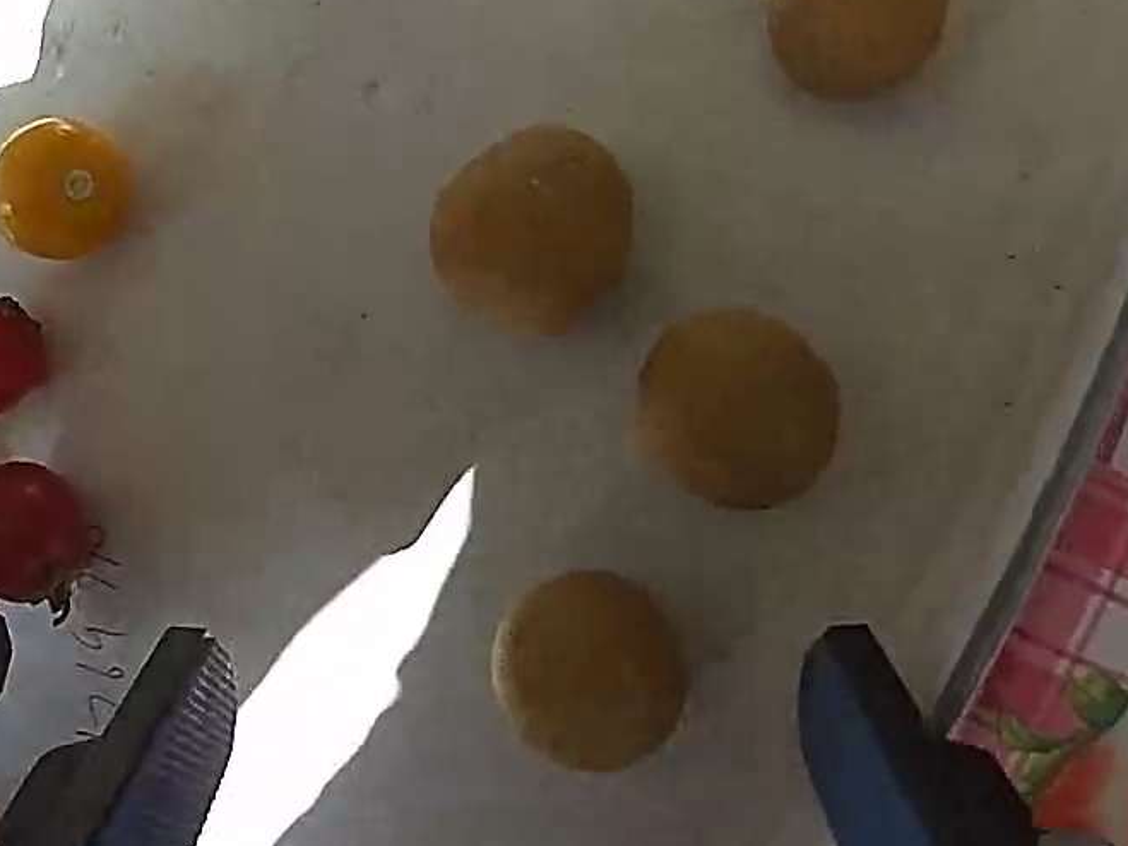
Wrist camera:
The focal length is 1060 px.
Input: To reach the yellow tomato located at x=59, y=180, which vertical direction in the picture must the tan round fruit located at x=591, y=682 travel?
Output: up
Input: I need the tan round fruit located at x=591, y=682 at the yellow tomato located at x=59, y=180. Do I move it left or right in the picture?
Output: left
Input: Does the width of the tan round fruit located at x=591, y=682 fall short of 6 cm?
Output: yes
